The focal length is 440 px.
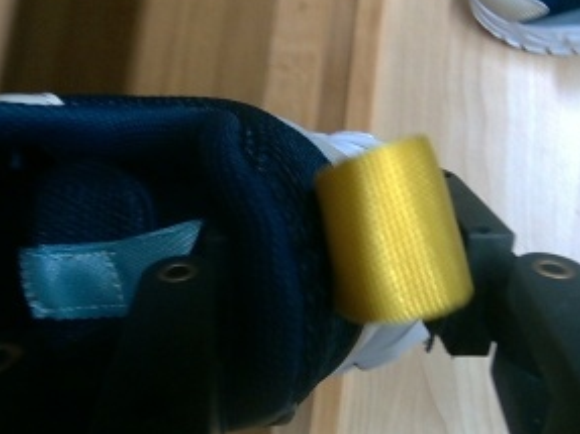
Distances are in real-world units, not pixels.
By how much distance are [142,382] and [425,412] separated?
0.311 meters

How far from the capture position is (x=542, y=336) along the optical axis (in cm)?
6.4

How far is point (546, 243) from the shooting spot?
30.9 cm

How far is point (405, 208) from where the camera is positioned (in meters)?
0.082

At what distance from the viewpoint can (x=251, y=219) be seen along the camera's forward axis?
9.0cm

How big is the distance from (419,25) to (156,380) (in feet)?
1.203

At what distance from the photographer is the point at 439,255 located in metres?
0.081

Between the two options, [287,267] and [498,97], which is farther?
[498,97]

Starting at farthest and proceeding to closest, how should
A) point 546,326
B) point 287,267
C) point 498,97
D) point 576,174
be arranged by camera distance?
point 498,97 → point 576,174 → point 287,267 → point 546,326

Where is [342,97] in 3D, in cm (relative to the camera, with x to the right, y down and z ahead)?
(4.4, -9.9, 36.0)

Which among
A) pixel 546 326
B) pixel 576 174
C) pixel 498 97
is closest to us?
pixel 546 326

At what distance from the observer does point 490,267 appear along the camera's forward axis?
0.279 feet

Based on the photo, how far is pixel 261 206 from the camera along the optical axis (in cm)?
9.0

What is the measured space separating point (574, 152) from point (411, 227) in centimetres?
30.1

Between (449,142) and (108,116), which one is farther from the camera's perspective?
(449,142)

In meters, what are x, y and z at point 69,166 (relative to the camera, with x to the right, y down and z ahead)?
(-0.052, -0.012, 0.107)

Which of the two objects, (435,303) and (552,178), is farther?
(552,178)

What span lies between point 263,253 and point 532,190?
0.295 m

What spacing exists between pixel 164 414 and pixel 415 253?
5.0 centimetres

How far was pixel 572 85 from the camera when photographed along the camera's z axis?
317 millimetres

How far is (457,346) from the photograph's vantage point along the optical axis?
9.0 cm

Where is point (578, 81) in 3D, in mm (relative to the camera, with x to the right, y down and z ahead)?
(217, -102, 316)
